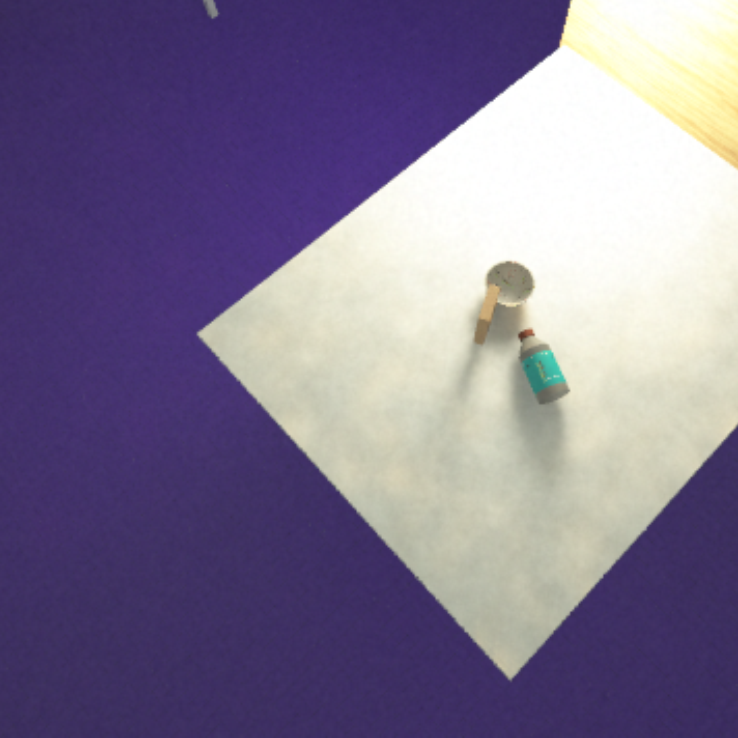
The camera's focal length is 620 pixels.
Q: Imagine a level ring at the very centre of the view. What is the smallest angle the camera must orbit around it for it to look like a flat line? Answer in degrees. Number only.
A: 69
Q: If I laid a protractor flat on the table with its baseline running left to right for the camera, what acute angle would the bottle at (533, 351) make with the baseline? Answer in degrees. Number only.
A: 72
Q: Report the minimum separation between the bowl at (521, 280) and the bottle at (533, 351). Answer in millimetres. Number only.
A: 53
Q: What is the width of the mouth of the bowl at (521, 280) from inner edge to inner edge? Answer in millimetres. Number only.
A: 92
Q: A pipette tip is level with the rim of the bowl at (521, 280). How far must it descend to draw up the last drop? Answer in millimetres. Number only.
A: 40
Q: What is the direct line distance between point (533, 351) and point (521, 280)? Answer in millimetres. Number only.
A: 178
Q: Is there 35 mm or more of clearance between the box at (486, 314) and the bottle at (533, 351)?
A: yes
